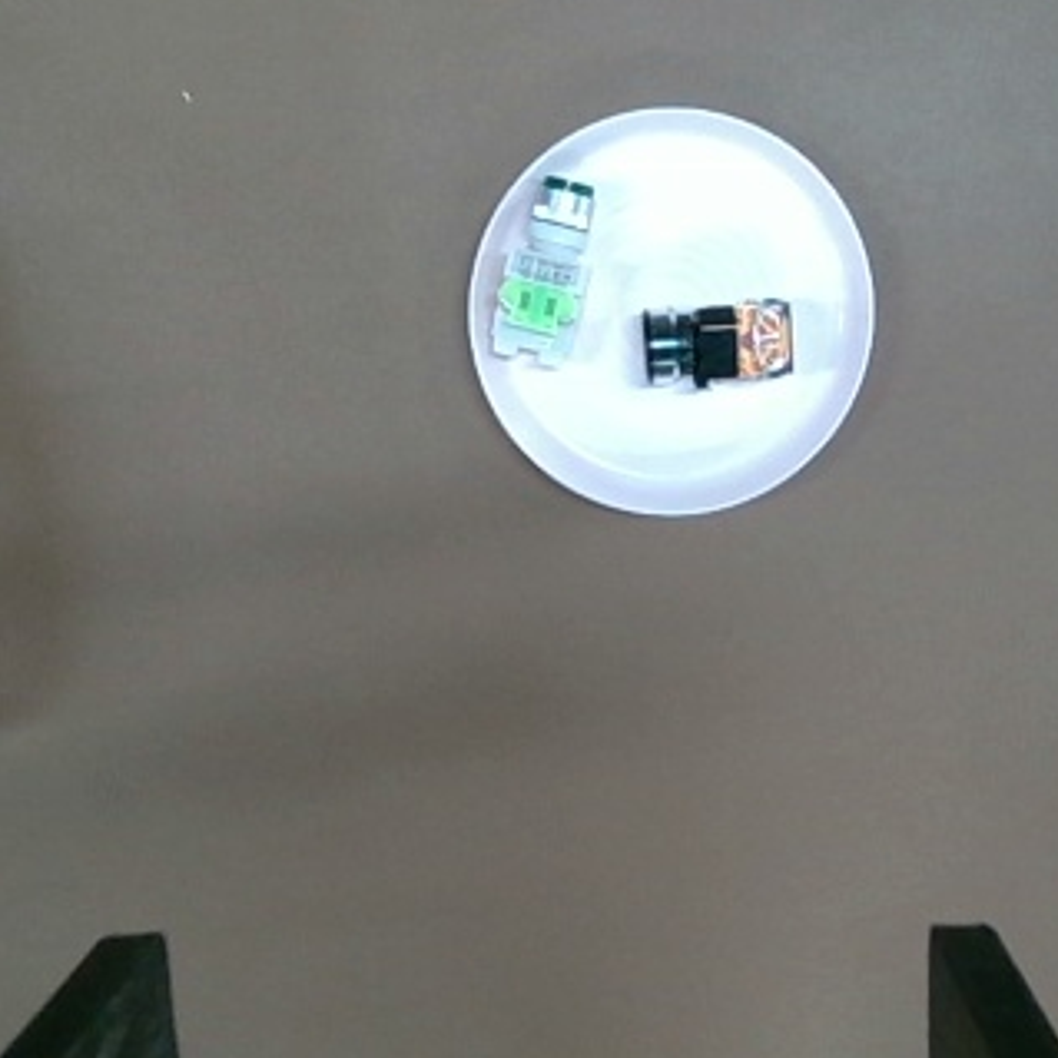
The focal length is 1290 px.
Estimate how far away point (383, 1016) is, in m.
0.659
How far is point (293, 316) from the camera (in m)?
0.607
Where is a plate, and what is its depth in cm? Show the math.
Location: (711, 213)
Edges: (469, 313), (873, 313)
Apparent size = 873 - 469 = 404 px
Actual size: about 18.6 cm
Depth = focal length * actual size / apparent size = 1290 * 18.6 / 404 = 59.4 cm
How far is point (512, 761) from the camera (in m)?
0.637
